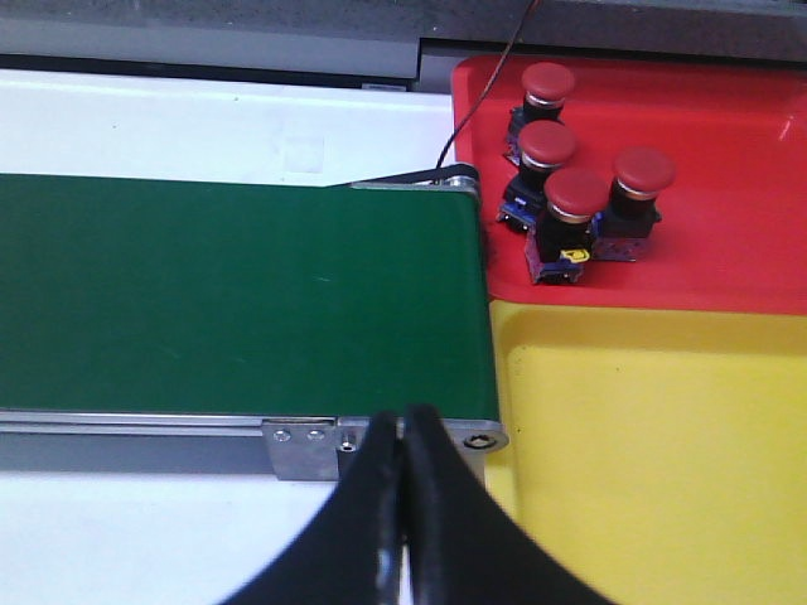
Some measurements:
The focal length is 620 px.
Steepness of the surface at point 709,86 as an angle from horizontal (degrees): 84
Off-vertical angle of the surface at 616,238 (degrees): 3
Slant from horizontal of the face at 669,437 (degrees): 2
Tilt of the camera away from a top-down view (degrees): 36
